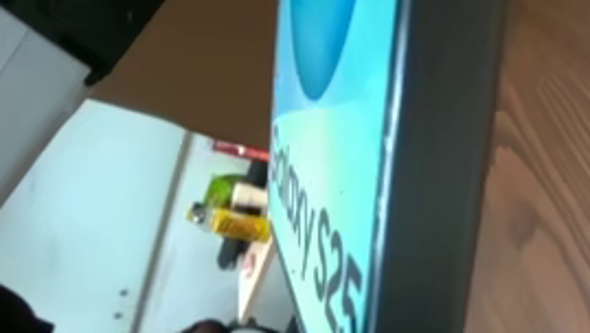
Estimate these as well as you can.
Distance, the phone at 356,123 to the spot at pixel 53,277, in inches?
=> 126.8 inches
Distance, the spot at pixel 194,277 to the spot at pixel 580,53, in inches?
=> 103.8 inches
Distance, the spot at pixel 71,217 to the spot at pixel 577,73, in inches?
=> 104.7 inches
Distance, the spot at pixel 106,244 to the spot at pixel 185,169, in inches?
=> 19.5 inches
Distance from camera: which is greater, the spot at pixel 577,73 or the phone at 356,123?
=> the spot at pixel 577,73
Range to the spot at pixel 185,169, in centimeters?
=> 287.0 centimeters
